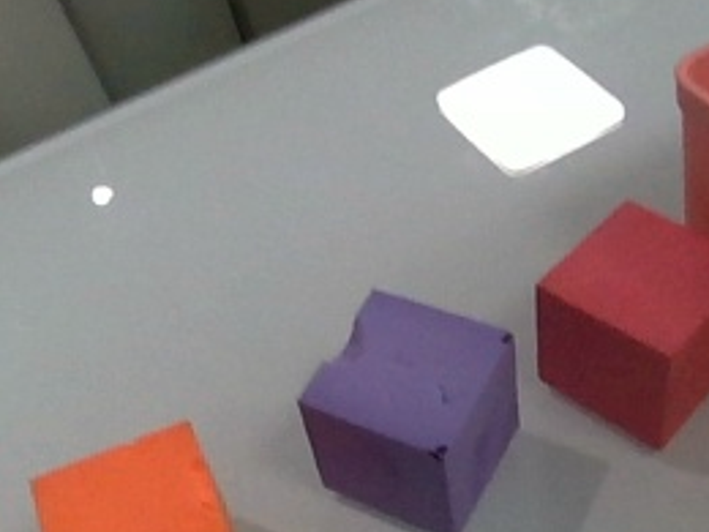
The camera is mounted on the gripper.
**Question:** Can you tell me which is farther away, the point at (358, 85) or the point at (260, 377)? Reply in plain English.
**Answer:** The point at (358, 85), I'd say.

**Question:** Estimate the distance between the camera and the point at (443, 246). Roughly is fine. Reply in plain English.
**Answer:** 51 cm or so.

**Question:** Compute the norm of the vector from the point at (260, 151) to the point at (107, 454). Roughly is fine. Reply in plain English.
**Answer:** That's roughly 25 cm.

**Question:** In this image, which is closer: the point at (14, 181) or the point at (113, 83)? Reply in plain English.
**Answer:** I'd say the point at (14, 181).

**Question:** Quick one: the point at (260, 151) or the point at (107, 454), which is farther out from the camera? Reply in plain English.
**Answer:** The point at (260, 151) is further.

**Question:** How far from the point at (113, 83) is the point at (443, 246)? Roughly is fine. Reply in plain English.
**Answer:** About 36 cm apart.

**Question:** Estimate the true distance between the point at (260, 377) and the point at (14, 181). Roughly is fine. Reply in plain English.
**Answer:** It's about 21 cm.

